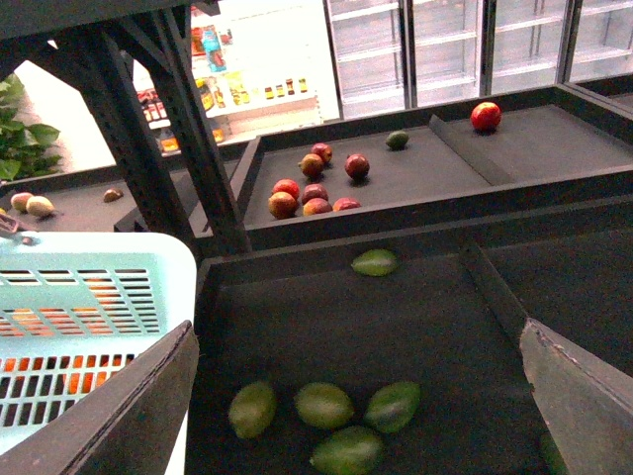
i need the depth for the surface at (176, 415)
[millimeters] ~86 millimeters
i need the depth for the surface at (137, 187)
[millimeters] ~820 millimeters
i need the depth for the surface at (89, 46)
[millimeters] ~669 millimeters
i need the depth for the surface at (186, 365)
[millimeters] ~94 millimeters
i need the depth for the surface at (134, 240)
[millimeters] ~336 millimeters
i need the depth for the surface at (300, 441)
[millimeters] ~568 millimeters
